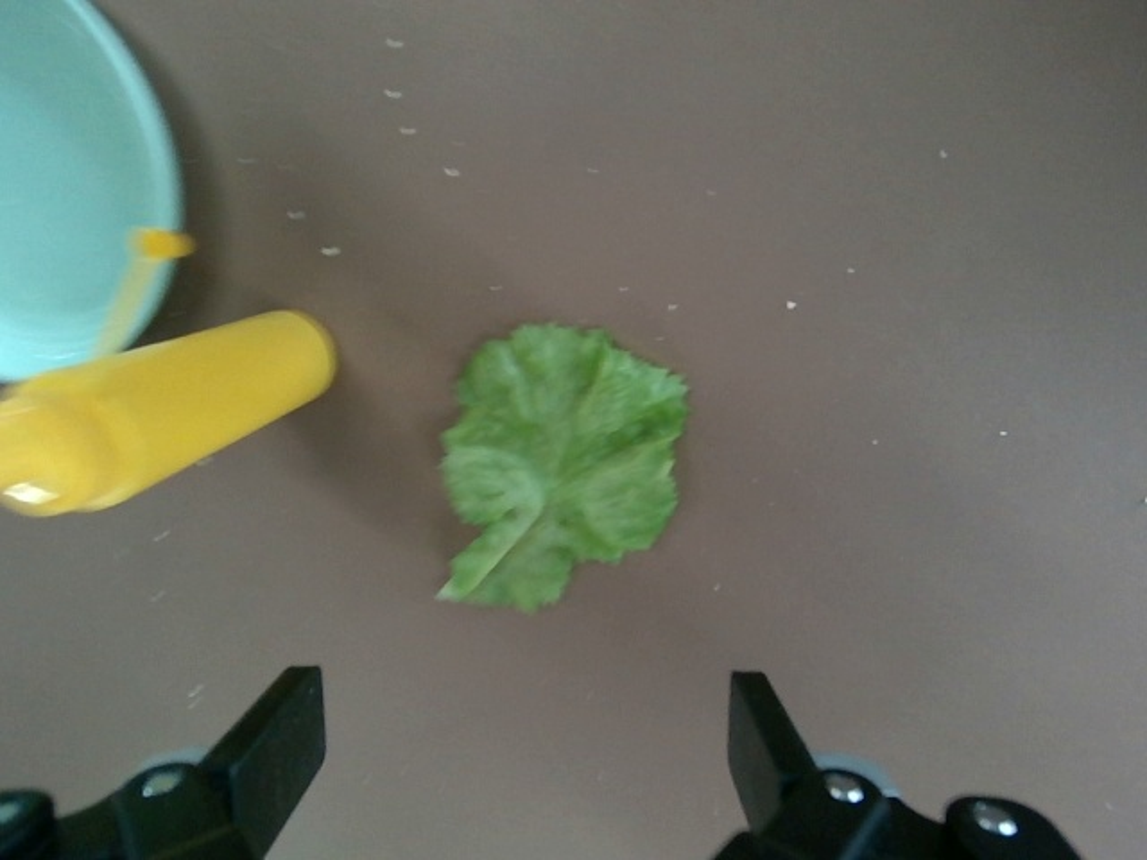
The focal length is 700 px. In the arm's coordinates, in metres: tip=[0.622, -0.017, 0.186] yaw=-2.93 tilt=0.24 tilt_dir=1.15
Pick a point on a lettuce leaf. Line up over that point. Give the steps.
Lettuce leaf: pixel (560, 448)
Spot straight below the gripper: (603, 447)
Offset right in the picture ≈ -0.022 m
Offset up in the picture ≈ -0.001 m
Picture right, in the arm's axes = (cos(yaw), sin(yaw)) = (cos(-2.93), sin(-2.93)) = (-0.978, -0.210)
Picture up, in the arm's axes = (-sin(yaw), cos(yaw)) = (0.210, -0.978)
Move = offset right · picture right + offset up · picture up = -0.022 · (-0.978, -0.210) + (-0.001) · (0.210, -0.978) = (0.021, 0.006) m
New position = tip + move = (0.622, -0.017) + (0.021, 0.006) = (0.643, -0.011) m
Length of the move = √(0.021² + 0.006²) = 0.022 m
Lined up before moving (within 0.02 m)? 0.022 ≥ 0.02, so no
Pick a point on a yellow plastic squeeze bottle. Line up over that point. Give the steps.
Yellow plastic squeeze bottle: pixel (97, 430)
Spot straight below the gripper: (603, 447)
Offset right in the picture ≈ -0.144 m
Offset up in the picture ≈ 0.044 m
Picture right, in the arm's axes = (cos(yaw), sin(yaw)) = (cos(-2.93), sin(-2.93)) = (-0.978, -0.210)
Picture up, in the arm's axes = (-sin(yaw), cos(yaw)) = (0.210, -0.978)
Move = offset right · picture right + offset up · picture up = -0.144 · (-0.978, -0.210) + 0.044 · (0.210, -0.978) = (0.150, -0.013) m
New position = tip + move = (0.622, -0.017) + (0.150, -0.013) = (0.772, -0.030) m
Length of the move = √(0.150² + (-0.013)²) = 0.151 m
Lined up before moving (within 0.02 m)? 0.151 ≥ 0.02, so no
